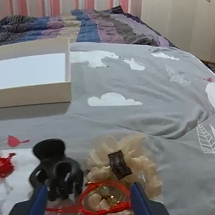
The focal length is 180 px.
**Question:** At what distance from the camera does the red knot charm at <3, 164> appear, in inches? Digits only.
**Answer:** 6.5

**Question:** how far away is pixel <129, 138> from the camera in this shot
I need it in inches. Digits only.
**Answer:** 6.8

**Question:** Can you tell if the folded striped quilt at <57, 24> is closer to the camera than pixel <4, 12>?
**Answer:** Yes

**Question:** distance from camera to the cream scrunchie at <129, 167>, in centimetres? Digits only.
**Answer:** 16.2

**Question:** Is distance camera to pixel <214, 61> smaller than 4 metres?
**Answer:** Yes

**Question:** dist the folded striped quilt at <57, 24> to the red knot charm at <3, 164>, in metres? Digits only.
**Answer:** 1.708

